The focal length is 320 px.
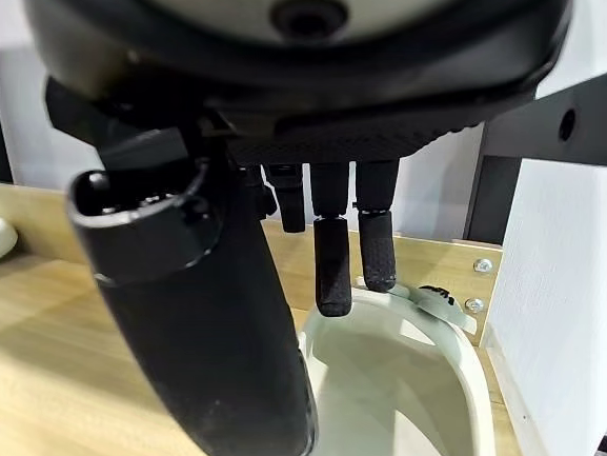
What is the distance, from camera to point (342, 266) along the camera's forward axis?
14.7 cm

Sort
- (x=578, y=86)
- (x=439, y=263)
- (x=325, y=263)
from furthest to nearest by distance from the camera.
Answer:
1. (x=439, y=263)
2. (x=325, y=263)
3. (x=578, y=86)

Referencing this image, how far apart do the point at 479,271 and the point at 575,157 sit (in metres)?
0.197

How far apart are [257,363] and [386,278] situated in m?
0.092

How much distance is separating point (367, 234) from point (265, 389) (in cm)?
9.2

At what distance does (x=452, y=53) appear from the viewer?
45 millimetres

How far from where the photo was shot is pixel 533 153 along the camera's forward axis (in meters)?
0.142

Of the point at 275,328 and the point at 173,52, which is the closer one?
the point at 173,52

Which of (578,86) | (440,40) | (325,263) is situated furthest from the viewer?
(325,263)

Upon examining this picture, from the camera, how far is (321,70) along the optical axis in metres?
0.048

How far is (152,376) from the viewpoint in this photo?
6.3cm

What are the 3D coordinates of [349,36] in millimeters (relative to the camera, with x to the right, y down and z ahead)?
(6, -27, 46)

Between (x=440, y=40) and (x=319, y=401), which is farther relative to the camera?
(x=319, y=401)

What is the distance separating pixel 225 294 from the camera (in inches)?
2.37

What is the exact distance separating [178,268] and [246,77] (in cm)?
3.3

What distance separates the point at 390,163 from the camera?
12.1cm

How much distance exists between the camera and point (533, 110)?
0.147 m

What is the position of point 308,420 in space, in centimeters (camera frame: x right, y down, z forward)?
(0.1, 5.2, 8.4)

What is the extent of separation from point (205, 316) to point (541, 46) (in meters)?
0.068

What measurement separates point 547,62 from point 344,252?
0.350 ft

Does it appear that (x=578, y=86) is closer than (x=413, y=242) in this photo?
Yes

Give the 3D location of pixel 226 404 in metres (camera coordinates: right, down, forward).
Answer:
(-0.017, 0.040, 0.070)

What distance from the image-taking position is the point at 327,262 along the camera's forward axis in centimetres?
14.7
